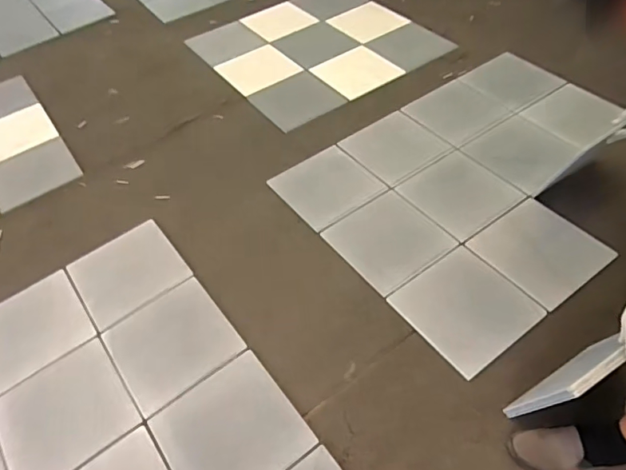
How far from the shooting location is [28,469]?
1185 mm

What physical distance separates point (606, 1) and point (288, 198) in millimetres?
1045

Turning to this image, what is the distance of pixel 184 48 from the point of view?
2.487 metres

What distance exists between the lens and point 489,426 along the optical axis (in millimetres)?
1165

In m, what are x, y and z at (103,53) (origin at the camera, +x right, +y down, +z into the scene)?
(-1.058, -0.913, 2.484)

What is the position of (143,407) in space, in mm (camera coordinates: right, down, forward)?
(-434, 440, 1258)

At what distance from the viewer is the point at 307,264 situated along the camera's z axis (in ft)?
4.969

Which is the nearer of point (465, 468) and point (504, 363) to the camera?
point (465, 468)

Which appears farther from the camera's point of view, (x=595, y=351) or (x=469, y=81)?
(x=469, y=81)

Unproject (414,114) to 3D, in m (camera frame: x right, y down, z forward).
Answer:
(0.401, -0.473, 1.937)

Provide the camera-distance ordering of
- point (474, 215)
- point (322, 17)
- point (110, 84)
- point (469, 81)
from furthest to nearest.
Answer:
point (322, 17)
point (110, 84)
point (469, 81)
point (474, 215)

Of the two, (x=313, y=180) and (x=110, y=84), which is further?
(x=110, y=84)

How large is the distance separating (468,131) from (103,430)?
1.518 meters

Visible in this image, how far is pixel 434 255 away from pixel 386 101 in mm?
845

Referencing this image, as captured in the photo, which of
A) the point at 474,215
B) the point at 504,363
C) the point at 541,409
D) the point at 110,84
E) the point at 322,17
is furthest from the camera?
the point at 322,17

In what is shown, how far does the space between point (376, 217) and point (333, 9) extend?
1.502 m

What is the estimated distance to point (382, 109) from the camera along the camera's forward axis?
2027mm

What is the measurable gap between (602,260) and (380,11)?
1692mm

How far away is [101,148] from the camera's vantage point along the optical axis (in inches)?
77.05

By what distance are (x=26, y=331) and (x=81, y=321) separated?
0.161 metres

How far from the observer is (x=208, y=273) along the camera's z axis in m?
1.569

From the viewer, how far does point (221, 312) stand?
1444mm

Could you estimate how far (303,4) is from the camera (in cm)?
269.8
